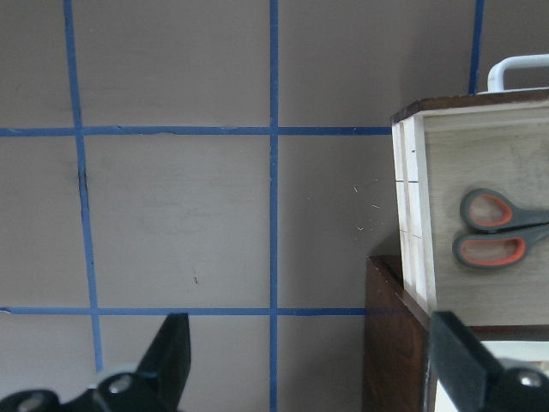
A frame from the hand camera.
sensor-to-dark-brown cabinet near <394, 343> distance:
16.2 inches
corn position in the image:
not found
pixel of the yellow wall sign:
not in the image
